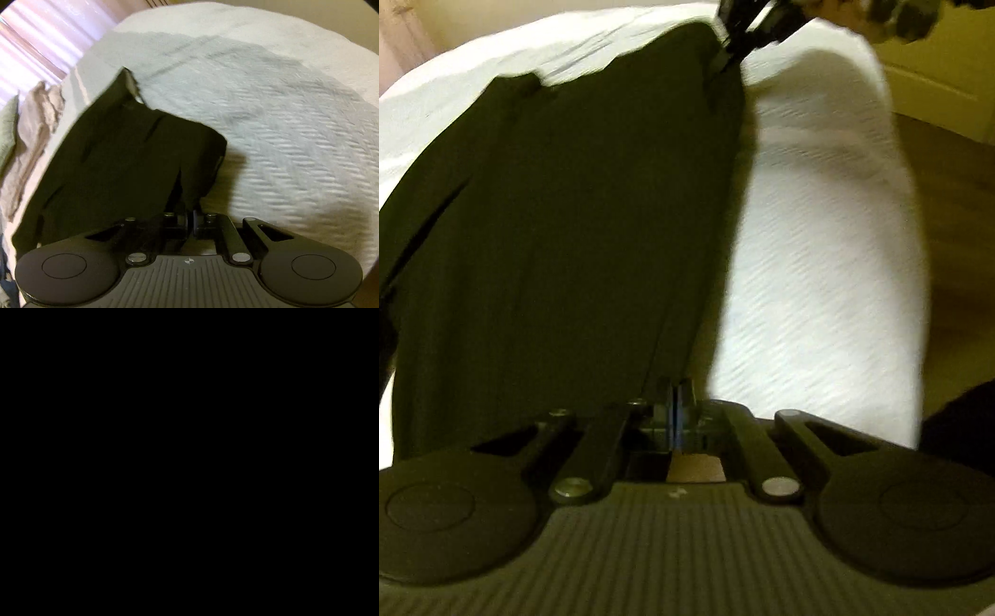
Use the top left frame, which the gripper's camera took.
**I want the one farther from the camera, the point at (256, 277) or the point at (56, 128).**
the point at (56, 128)

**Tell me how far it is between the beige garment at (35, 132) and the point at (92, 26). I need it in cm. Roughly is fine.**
130 centimeters

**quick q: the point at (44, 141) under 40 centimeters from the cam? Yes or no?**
no

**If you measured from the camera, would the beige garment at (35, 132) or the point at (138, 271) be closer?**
the point at (138, 271)

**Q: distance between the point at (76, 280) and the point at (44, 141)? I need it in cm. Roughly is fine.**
85 centimeters

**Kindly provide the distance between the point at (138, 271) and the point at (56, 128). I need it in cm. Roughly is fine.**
77 centimeters

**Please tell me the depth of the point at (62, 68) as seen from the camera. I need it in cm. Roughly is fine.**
120 centimeters

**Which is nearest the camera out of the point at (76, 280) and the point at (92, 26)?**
the point at (76, 280)

